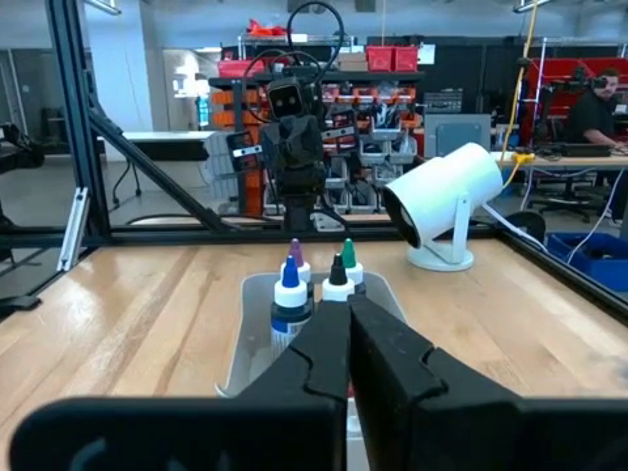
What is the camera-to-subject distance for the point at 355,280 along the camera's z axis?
1.267 ft

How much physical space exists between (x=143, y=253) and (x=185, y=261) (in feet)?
0.29

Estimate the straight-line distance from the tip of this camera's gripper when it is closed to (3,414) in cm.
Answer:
38.3

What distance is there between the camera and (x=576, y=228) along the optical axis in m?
3.16

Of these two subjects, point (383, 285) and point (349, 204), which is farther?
point (349, 204)

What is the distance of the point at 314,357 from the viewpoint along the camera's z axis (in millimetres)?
71

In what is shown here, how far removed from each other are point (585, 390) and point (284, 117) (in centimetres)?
46.6

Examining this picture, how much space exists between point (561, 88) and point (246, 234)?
3.38 metres

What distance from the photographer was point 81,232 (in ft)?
2.27

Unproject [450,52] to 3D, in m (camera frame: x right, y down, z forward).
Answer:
(1.351, -1.808, 4.222)

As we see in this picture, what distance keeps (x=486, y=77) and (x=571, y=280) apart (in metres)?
4.27

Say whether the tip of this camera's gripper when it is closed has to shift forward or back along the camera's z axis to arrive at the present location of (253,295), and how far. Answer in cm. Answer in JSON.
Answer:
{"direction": "forward", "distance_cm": 30.6}

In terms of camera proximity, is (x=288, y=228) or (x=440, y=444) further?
(x=288, y=228)

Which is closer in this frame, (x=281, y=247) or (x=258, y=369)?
(x=258, y=369)

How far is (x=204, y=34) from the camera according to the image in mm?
4399

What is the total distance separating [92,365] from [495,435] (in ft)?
1.49

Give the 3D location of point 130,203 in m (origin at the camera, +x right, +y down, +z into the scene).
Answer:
(-1.575, -0.275, 3.599)

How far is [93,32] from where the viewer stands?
4.34 metres

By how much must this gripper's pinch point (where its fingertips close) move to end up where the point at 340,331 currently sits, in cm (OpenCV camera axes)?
(-0.3, 0.0, -2.7)

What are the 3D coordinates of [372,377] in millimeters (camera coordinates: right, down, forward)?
(11, 27, 80)

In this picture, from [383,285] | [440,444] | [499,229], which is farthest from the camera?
[499,229]

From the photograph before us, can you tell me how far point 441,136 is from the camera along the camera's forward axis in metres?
2.29

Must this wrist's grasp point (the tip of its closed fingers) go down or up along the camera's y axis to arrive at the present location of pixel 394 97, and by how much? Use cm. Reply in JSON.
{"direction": "up", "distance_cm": 74.0}

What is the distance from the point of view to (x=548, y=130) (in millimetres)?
2949

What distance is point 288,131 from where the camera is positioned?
1.870 feet

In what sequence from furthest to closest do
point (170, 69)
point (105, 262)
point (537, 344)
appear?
point (170, 69), point (105, 262), point (537, 344)

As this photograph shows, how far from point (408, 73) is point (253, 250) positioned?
181.7 cm
